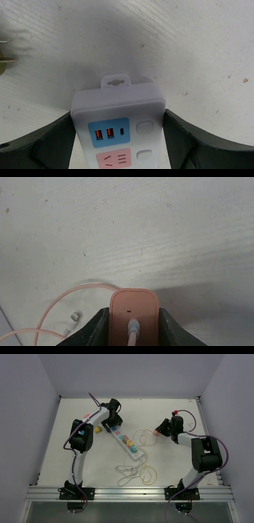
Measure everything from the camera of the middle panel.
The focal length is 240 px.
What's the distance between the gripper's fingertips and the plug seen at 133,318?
0.5 inches
